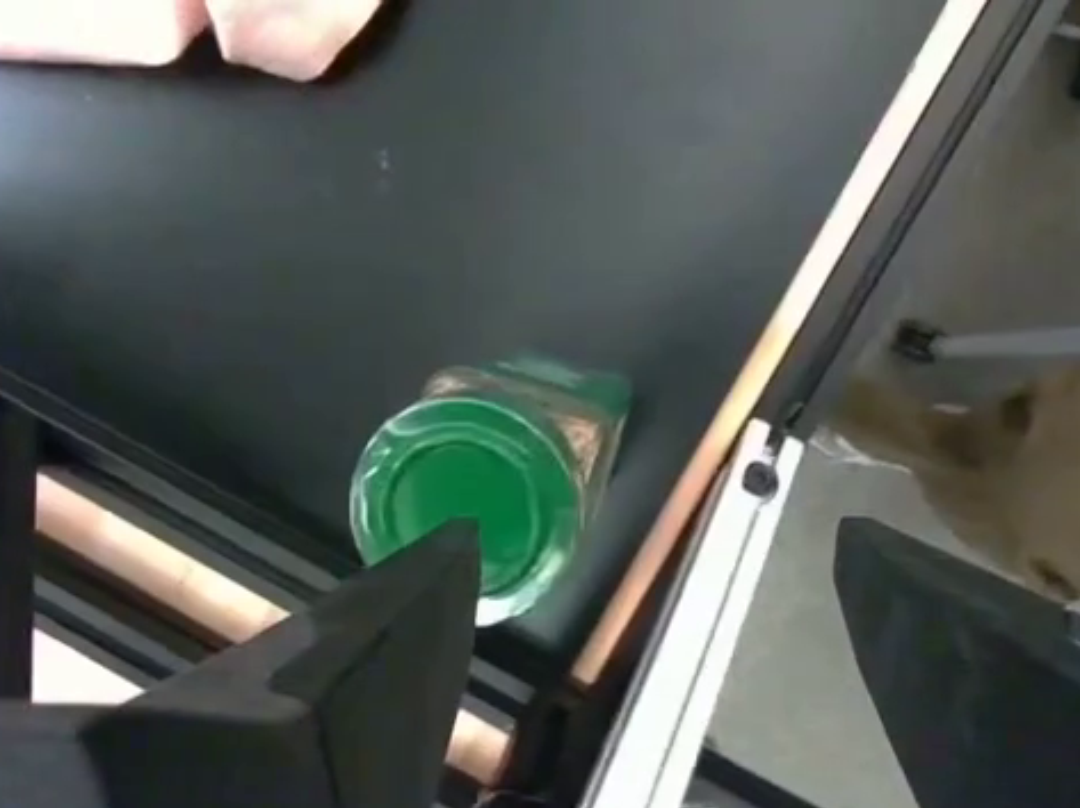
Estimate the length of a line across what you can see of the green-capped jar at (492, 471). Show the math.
Actual size ≈ 4.1 cm
Edge pixels: (391, 418), (587, 521)
Size in the image = sqrt((587 - 391)^2 + (521 - 418)^2) = 221 px
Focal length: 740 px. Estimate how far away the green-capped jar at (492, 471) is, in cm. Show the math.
Distance = focal length * actual size / size in the image = 740 * 4.1 / 221 = 13.7 cm
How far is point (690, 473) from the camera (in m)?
0.245
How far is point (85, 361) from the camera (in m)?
0.262
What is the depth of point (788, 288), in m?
0.232
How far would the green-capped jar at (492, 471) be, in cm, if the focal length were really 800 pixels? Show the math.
Distance = focal length * actual size / size in the image = 800 * 4.1 / 221 = 14.8 cm
